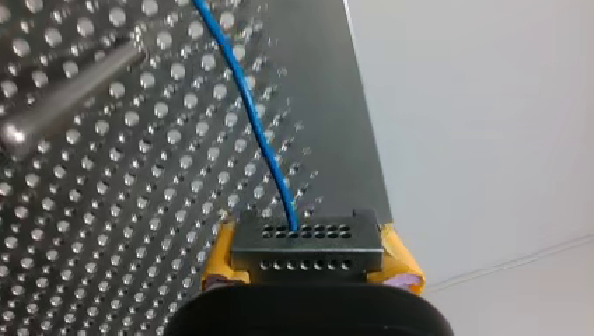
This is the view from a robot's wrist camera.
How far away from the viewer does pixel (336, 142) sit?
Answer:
Estimated at 30.1 cm.
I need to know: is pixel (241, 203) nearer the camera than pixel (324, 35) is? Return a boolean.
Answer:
False
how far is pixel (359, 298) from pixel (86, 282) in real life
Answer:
About 30.3 cm apart.
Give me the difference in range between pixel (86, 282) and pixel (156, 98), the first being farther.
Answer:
Something like 5.8 cm.
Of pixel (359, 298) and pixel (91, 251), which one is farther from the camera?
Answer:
It would be pixel (91, 251).
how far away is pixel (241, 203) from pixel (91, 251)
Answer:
They're about 11.8 cm apart.
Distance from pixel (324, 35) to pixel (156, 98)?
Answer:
I'd say 11.5 cm.
